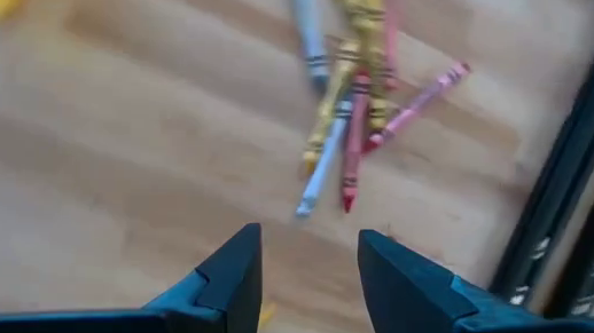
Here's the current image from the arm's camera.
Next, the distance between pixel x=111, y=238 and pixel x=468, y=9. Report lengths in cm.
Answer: 27.9cm.
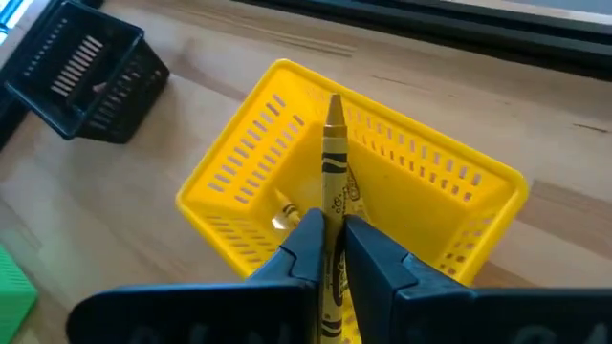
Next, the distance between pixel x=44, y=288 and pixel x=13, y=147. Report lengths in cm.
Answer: 20.2cm.
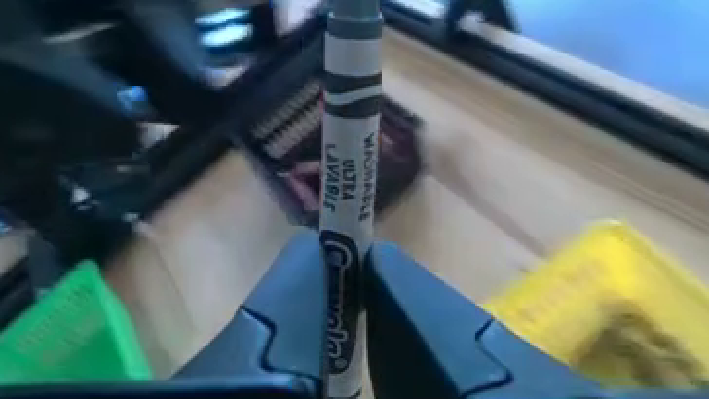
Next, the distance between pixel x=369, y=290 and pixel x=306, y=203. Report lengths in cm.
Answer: 40.5cm.
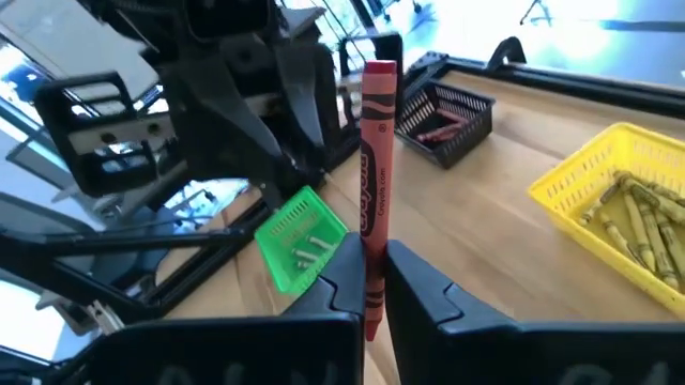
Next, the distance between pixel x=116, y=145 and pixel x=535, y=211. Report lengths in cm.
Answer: 38.6cm.
